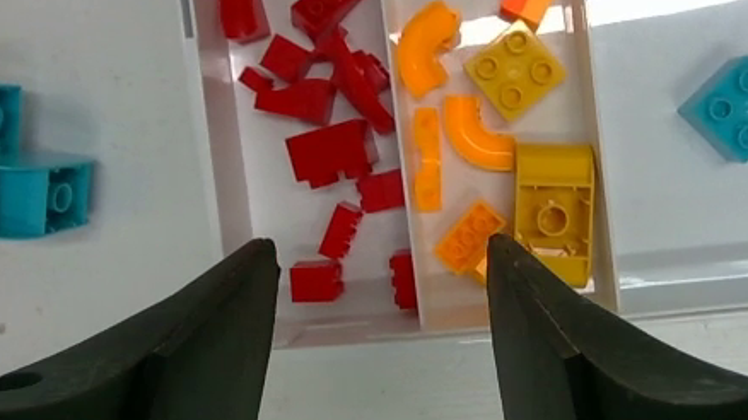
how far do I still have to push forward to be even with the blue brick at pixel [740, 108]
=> Around 0.109 m forward.
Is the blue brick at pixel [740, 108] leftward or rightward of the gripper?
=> Easy: right.
